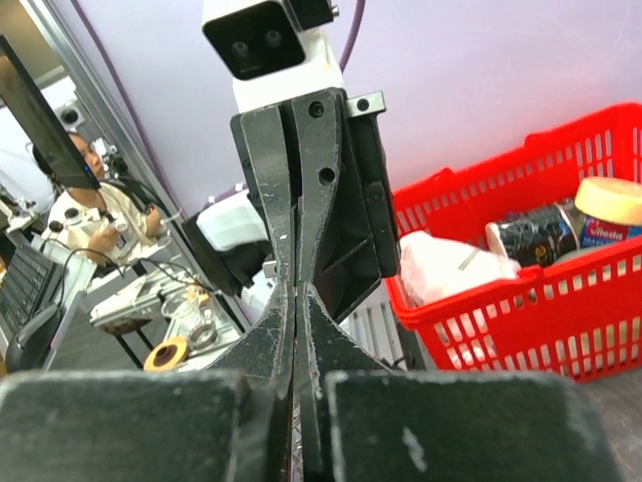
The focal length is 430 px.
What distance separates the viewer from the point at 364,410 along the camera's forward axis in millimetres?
32

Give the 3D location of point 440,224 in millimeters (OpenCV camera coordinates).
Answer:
(207, -29, 759)

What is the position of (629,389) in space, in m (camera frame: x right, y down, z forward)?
(0.396, 0.190, 0.568)

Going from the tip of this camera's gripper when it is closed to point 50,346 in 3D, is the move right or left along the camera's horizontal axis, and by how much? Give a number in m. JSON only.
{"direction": "left", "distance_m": 0.342}

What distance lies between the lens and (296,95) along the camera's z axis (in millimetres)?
221

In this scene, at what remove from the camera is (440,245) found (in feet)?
2.031

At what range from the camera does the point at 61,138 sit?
567 mm

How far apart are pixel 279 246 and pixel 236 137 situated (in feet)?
0.238

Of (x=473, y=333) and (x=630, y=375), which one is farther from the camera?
(x=630, y=375)

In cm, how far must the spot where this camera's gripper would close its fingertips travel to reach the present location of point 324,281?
3.9

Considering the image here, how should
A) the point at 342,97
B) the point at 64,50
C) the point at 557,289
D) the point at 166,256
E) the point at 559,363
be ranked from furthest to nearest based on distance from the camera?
the point at 166,256 > the point at 64,50 > the point at 559,363 > the point at 557,289 > the point at 342,97

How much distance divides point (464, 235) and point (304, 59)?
0.613 metres

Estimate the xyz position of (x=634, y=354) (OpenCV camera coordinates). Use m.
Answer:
(0.400, 0.146, 0.565)

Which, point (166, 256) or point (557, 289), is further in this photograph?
point (166, 256)

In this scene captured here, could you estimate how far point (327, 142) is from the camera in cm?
19.8

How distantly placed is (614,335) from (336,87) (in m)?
0.516

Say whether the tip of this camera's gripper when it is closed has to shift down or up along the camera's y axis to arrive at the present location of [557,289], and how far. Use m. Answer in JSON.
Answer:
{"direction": "down", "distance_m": 0.036}

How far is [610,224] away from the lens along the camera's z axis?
649 mm

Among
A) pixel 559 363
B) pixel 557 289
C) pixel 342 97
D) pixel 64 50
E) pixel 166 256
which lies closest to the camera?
pixel 342 97

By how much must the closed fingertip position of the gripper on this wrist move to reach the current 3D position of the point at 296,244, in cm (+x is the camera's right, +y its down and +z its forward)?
(-0.2, -1.6, 3.7)

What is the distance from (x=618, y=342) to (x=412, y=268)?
0.865 ft

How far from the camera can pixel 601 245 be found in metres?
0.651

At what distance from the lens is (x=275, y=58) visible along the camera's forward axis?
0.716 feet

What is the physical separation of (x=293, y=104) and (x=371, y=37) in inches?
20.32

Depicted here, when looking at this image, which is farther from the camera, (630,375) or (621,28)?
(621,28)

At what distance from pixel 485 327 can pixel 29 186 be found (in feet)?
15.605

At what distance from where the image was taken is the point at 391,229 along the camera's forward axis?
0.228 m
